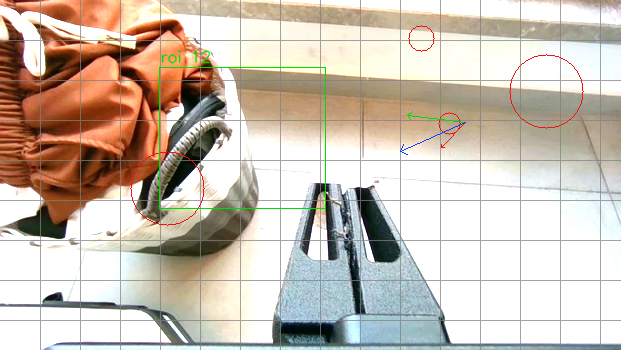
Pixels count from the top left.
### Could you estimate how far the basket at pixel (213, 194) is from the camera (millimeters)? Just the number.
445

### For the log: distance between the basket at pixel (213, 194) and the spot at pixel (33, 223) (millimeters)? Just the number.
207

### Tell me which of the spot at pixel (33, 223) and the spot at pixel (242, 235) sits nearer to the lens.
spot at pixel (33, 223)

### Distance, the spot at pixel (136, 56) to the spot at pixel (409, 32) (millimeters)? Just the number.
544

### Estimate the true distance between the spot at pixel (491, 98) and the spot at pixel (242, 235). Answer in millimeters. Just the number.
720

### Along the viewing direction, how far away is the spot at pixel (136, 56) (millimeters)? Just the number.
366

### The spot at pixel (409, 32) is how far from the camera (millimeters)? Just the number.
678

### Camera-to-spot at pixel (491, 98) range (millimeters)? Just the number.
826

